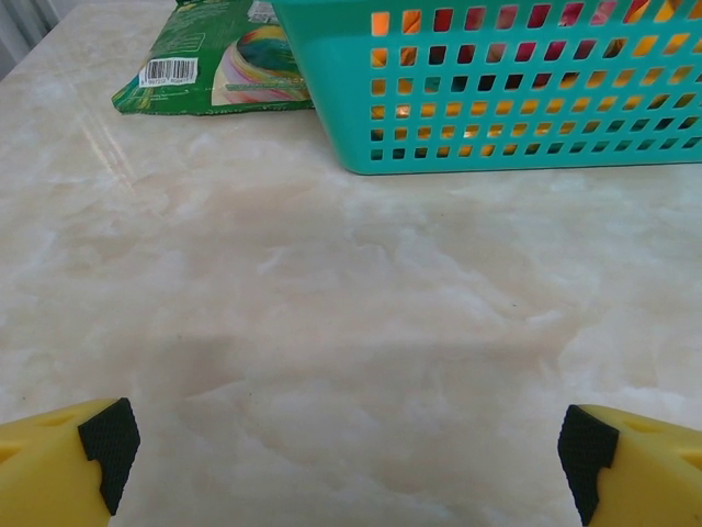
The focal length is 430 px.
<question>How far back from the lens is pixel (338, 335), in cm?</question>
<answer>17.2</answer>
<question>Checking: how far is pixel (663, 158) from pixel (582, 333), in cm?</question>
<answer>11.5</answer>
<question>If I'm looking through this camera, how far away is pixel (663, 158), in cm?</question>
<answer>21.5</answer>
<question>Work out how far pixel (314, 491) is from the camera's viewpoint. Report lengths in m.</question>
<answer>0.138</answer>
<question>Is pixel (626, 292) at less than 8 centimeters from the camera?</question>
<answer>Nope.</answer>
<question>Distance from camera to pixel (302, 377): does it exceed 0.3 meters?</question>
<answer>Nope.</answer>
